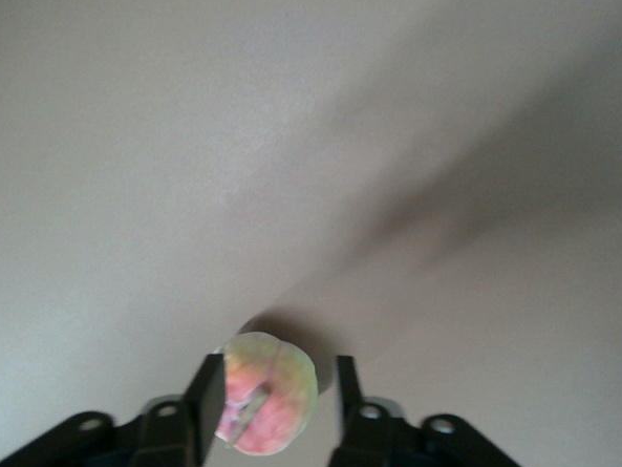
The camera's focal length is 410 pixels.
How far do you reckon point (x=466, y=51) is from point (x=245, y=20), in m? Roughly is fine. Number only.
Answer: 0.13
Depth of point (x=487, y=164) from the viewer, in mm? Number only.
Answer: 238
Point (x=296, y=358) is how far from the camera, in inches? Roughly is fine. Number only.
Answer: 10
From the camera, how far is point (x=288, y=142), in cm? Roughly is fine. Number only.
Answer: 25
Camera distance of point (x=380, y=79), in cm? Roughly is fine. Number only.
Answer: 23
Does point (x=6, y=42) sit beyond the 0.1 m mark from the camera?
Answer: yep
